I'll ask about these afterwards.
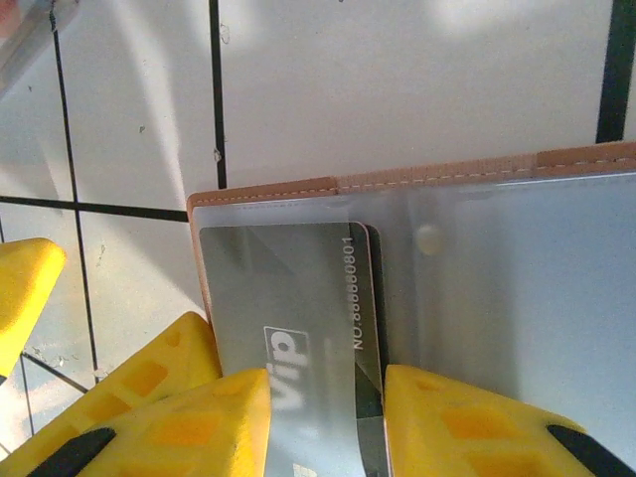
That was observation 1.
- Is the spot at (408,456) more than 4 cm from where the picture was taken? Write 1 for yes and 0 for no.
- 1
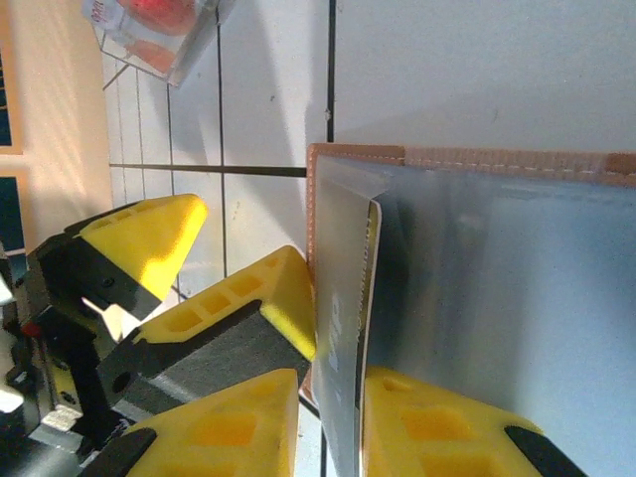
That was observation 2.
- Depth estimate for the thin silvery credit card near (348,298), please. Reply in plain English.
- 10.3 cm, roughly.
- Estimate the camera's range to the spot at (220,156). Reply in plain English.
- It's about 22.3 cm away.
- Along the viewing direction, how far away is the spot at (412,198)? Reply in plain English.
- Its depth is about 10.1 cm.
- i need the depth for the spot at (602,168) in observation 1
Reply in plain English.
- About 6.7 cm from the camera.
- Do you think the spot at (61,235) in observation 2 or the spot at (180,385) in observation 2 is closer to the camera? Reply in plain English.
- That's the spot at (180,385) in observation 2.
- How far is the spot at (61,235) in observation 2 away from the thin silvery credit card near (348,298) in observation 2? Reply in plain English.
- Around 17.0 cm, point to point.
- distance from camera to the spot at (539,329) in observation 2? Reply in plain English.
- The spot at (539,329) in observation 2 sits about 7.8 cm away.
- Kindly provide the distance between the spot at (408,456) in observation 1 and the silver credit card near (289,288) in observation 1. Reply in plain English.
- Estimated: 4.7 cm.
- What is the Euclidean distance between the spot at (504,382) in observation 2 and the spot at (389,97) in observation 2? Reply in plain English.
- About 8.1 cm.
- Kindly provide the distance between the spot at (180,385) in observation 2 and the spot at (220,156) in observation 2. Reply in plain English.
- Approximately 14.7 cm.
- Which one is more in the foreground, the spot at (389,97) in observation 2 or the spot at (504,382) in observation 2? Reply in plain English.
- It looks like the spot at (504,382) in observation 2 is nearer.
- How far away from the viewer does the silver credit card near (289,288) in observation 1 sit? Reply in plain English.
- The camera is 10.1 cm from the silver credit card near (289,288) in observation 1.
